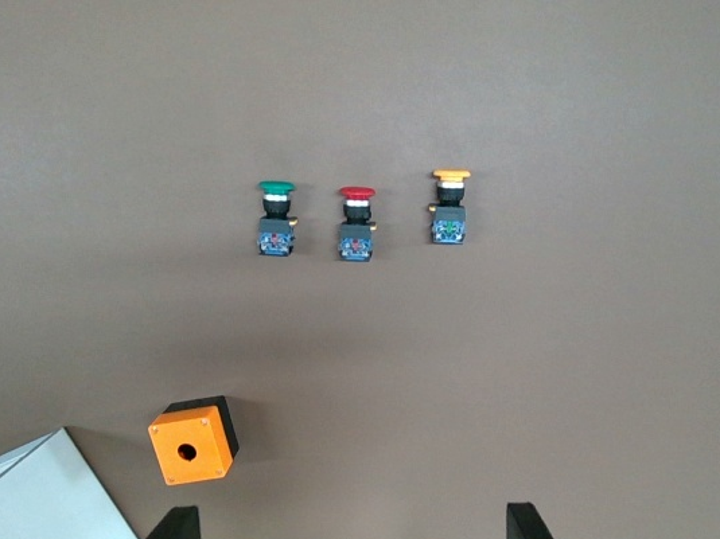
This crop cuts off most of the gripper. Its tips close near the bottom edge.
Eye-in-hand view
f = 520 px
Query: What's the straight-line gap from fingertip to the red-capped button at (350, 191)?
Result: 43.3 cm
